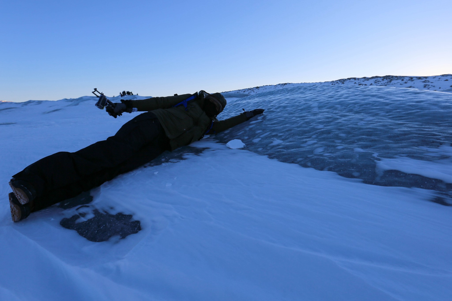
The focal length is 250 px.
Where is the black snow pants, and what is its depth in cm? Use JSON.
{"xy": [95, 162], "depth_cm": 149.1}
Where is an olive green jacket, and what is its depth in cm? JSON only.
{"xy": [185, 118], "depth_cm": 207.2}
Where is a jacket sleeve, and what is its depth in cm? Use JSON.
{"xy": [158, 102], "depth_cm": 207.2}
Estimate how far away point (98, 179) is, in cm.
152.1
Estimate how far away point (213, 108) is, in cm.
233.8
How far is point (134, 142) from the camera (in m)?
1.681
